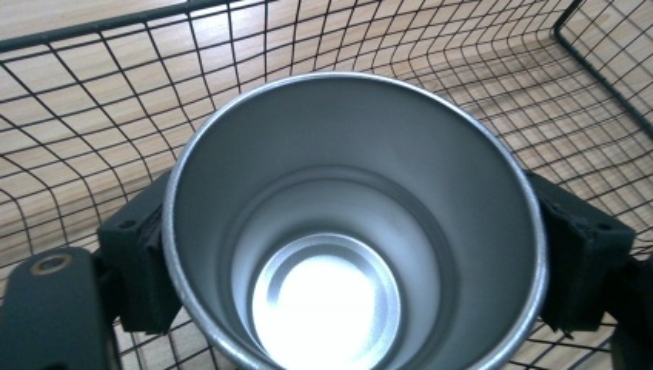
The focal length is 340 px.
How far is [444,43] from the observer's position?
223 millimetres

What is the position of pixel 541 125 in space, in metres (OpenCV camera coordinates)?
(0.129, -0.036, 0.200)

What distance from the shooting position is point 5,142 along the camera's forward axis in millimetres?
163

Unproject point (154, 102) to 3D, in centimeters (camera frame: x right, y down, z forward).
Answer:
(-9.4, -4.5, 18.2)

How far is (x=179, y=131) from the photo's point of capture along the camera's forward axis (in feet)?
0.577

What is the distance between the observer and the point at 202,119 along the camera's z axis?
18.1cm

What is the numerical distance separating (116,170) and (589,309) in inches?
7.33

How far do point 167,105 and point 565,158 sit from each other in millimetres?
227

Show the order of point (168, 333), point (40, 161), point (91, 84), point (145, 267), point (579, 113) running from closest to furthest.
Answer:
point (145, 267) → point (168, 333) → point (40, 161) → point (91, 84) → point (579, 113)

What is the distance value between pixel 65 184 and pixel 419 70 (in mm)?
203

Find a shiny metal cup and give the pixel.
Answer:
(354,232)

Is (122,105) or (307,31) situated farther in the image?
(307,31)

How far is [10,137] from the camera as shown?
0.165 meters

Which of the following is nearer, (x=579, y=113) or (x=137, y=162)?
(x=137, y=162)

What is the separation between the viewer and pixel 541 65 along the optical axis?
0.222 m

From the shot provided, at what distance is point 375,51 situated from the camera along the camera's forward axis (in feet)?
0.657

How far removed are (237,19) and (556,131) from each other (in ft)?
0.691

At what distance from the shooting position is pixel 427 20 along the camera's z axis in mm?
232
